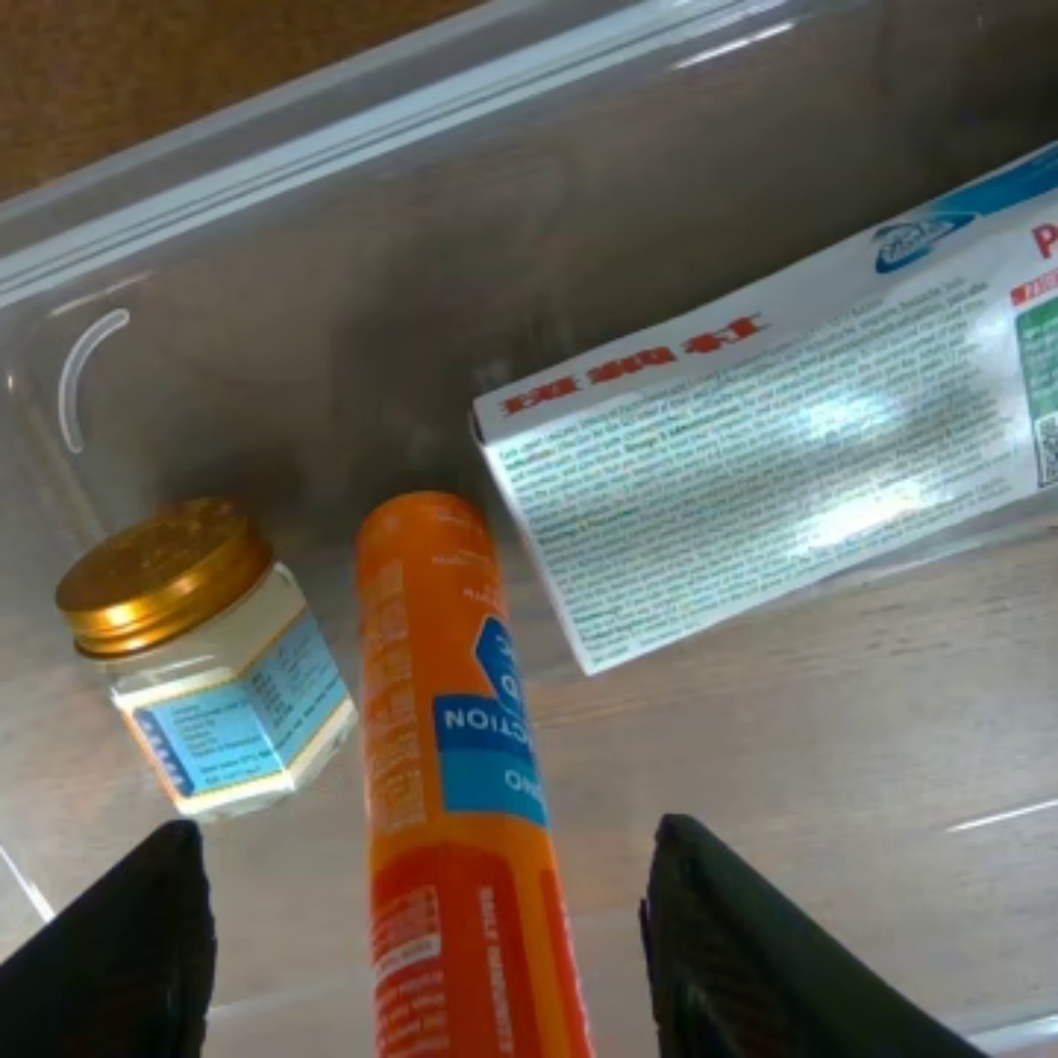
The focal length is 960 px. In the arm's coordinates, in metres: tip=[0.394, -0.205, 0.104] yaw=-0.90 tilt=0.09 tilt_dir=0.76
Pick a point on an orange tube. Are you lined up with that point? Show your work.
Orange tube: at (418, 559)
Where the gripper would land: (436, 576)
Error right in the picture ≈ -0.004 m
Error up in the picture ≈ 0.000 m
Picture right, in the arm's axes = (cos(yaw), sin(yaw)) = (cos(-0.90), sin(-0.90)) = (0.622, -0.783)
Picture up, in the arm's axes = (-sin(yaw), cos(yaw)) = (0.783, 0.622)
Move = error right * picture right + error up * picture up = -0.004 * (0.622, -0.783) + 0.000 * (0.783, 0.622) = (-0.002, 0.003) m
Target = tip + move = (0.394, -0.205) + (-0.002, 0.003) = (0.392, -0.202) m
Distance to move = sqrt((-0.002)^2 + 0.003^2) = 0.004 m
Lined up (within 0.02 m)? 0.004 < 0.02, so yes
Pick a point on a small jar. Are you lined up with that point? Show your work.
Small jar: at (177, 601)
Where the gripper would land: (436, 576)
Error right in the picture ≈ -0.044 m
Error up in the picture ≈ -0.004 m
Picture right, in the arm's axes = (cos(yaw), sin(yaw)) = (cos(-0.90), sin(-0.90)) = (0.622, -0.783)
Picture up, in the arm's axes = (-sin(yaw), cos(yaw)) = (0.783, 0.622)
Move = error right * picture right + error up * picture up = -0.044 * (0.622, -0.783) + (-0.004) * (0.783, 0.622) = (-0.030, 0.032) m
Target = tip + move = (0.394, -0.205) + (-0.030, 0.032) = (0.364, -0.173) m
Distance to move = sqrt((-0.030)^2 + 0.032^2) = 0.044 m
Lined up (within 0.02 m)? 0.044 >= 0.02, so no
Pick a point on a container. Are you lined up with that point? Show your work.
Container: at (1027, 745)
Where the gripper would land: (436, 576)
Error right in the picture ≈ 0.139 m
Error up in the picture ≈ -0.059 m
Picture right, in the arm's axes = (cos(yaw), sin(yaw)) = (cos(-0.90), sin(-0.90)) = (0.622, -0.783)
Picture up, in the arm's axes = (-sin(yaw), cos(yaw)) = (0.783, 0.622)
Move = error right * picture right + error up * picture up = 0.139 * (0.622, -0.783) + (-0.059) * (0.783, 0.622) = (0.040, -0.146) m
Target = tip + move = (0.394, -0.205) + (0.040, -0.146) = (0.434, -0.351) m
Distance to move = sqrt(0.040^2 + (-0.146)^2) = 0.151 m
Lined up (within 0.02 m)? 0.151 >= 0.02, so no
